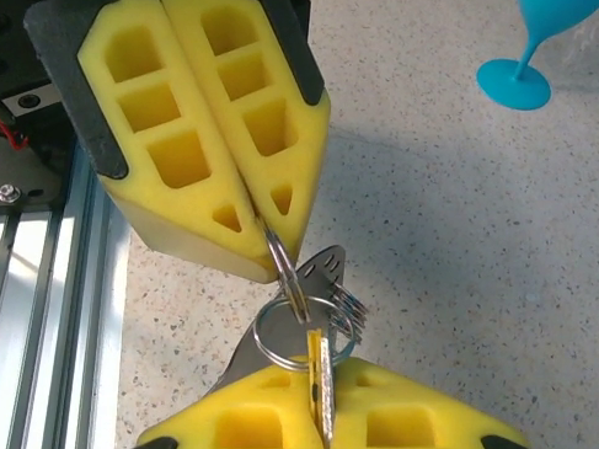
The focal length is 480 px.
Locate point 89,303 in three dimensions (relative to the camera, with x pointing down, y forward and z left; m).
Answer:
(0.052, 0.327, 0.139)

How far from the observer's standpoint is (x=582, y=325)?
32.9 centimetres

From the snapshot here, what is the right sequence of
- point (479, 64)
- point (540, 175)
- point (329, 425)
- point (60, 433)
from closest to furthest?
point (329, 425), point (60, 433), point (540, 175), point (479, 64)

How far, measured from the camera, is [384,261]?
1.151 ft

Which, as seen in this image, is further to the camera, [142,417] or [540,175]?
[540,175]

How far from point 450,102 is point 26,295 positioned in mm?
384

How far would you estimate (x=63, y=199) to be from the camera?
1.203 feet

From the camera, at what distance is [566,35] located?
0.52 meters

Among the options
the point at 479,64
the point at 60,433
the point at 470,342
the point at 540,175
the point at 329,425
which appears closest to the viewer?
the point at 329,425

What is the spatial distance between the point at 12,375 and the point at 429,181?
322mm

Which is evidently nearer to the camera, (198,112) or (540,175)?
(198,112)

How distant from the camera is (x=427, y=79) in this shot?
0.47 meters

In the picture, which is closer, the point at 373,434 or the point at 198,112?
the point at 373,434

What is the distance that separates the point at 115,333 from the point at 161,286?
0.04 m

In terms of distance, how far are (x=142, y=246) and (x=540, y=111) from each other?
14.94 inches

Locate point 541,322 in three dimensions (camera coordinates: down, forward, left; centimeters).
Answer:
(6.8, 32.9, -16.9)

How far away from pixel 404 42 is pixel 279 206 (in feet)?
1.48

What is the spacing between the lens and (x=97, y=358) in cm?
30.6

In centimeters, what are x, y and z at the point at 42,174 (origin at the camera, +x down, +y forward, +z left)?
(-3.9, 37.1, 19.5)

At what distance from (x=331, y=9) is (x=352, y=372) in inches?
20.27

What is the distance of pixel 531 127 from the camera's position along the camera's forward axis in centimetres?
43.6

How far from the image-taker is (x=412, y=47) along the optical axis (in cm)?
49.4

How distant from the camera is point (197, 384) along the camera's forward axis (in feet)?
0.98
